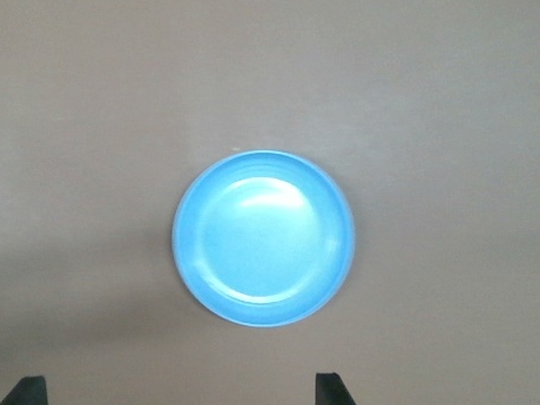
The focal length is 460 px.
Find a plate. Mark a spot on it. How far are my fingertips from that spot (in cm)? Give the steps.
Where the fingertips would meet: pixel (181, 382), depth: about 16.4 cm
Plate: pixel (264, 229), depth: about 52.2 cm
Forward = object depth - fingertip depth = 52.2 - 16.4 = 35.8 cm
Right of the fingertips: about 7.1 cm
Down from the fingertips: about -4.5 cm
Distance = sqrt(forward^2 + right^2 + down^2) = sqrt(35.8^2 + 7.1^2 + (-4.5)^2) = 36.8 cm
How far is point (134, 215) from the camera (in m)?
0.53
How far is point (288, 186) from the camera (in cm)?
51.8
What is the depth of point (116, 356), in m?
0.54
